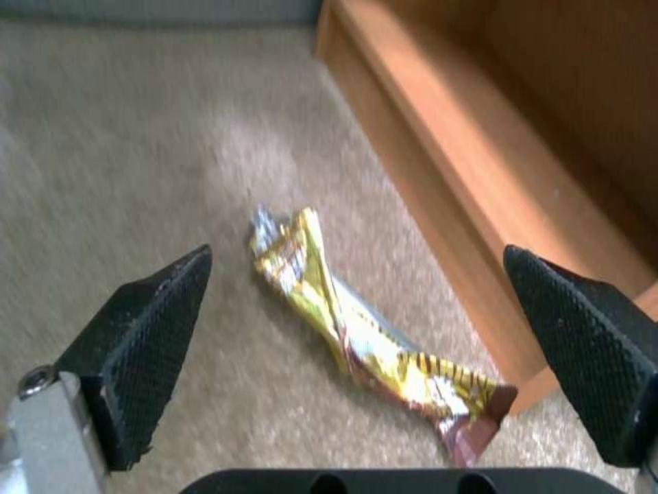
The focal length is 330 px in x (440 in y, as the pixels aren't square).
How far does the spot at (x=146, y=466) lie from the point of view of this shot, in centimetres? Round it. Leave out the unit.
23
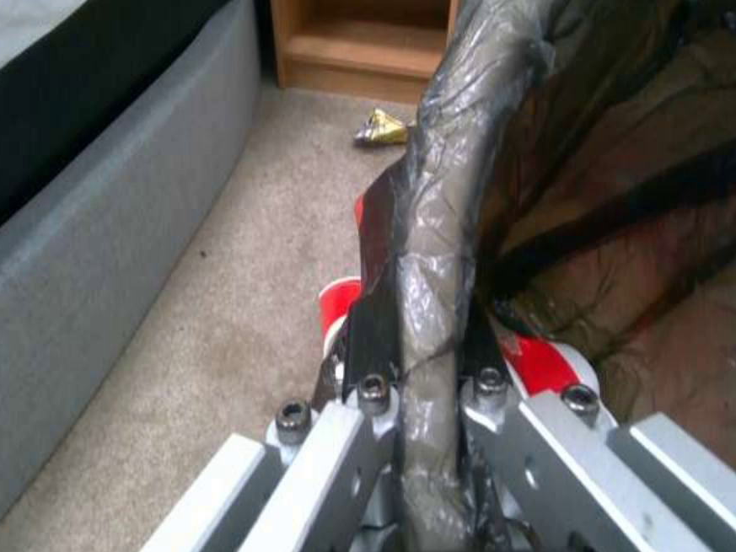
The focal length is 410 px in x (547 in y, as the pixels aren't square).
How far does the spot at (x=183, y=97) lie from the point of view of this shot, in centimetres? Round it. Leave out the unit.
59
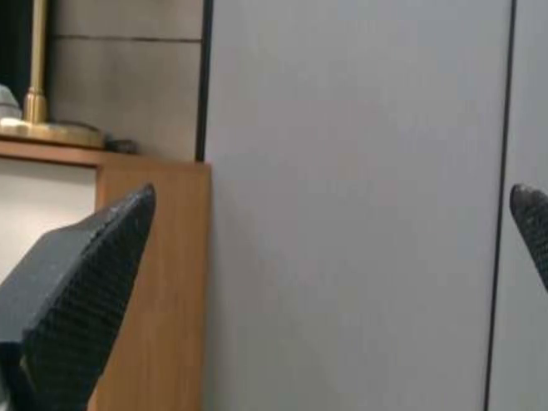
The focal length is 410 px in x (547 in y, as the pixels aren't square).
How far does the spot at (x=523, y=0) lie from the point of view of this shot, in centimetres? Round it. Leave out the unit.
59
